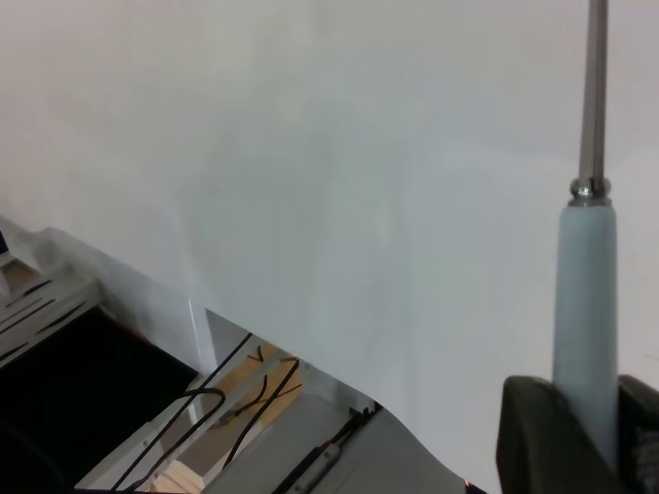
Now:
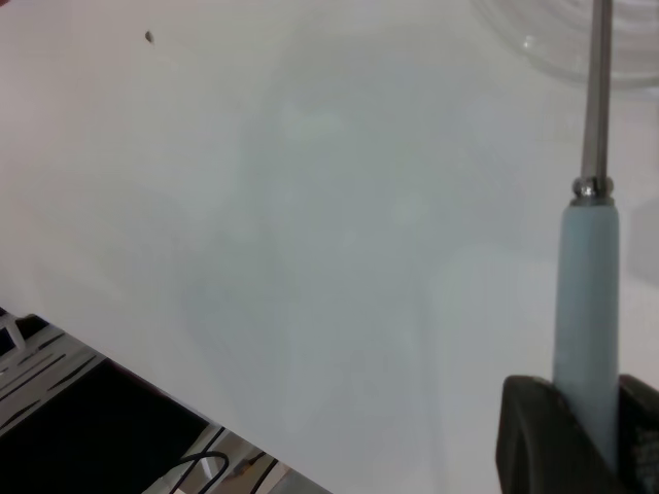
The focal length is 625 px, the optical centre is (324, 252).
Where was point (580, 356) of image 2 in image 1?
moved
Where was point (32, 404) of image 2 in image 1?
[20, 347]
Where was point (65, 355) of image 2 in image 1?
[54, 300]
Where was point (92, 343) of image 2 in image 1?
[113, 252]
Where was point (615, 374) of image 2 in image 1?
on the gripper
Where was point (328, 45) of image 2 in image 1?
out of view
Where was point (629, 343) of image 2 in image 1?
out of view
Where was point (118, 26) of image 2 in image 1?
out of view
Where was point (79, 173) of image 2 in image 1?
[124, 63]
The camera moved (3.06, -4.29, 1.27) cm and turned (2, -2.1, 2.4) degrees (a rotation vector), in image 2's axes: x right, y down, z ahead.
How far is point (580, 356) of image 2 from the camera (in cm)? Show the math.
Same point in image 1: it moved, so can't triangulate
Depth by eye: about 11.0 cm
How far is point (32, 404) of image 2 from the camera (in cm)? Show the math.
Same point in image 1: (20, 347)
Lens distortion: small
With the camera's turn undone = (20, 347) rotated by (-2, 2.1, -2.4) degrees = (51, 380)
Parallax in y = 380 - 404 = -24 px
Pixels from centre = 380 - 252 = 128 px
Depth = (focal length * move down - pixels from centre * move ahead) / parallax = (625 * (-4.29) - 128 * 1.27) / (-24) = (-2681.25 - 162.56) / (-24) = -2843.81 / (-24) = 118.5 cm
